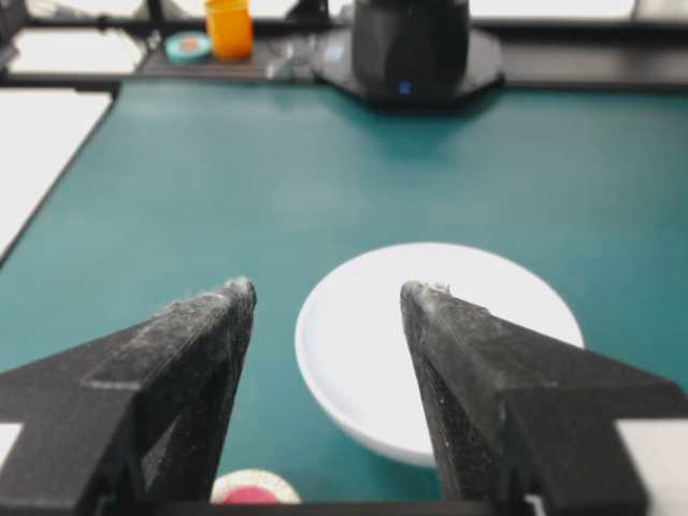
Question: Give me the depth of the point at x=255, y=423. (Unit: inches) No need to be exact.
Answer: That's 17in.

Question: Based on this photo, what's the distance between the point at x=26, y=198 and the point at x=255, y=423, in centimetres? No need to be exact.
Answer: They're about 33cm apart.

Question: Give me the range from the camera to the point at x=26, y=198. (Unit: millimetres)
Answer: The depth is 611mm.

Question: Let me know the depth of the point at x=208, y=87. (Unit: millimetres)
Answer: Estimated at 781mm.

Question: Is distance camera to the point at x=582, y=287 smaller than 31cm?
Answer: No.

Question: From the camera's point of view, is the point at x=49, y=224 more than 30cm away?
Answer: Yes.

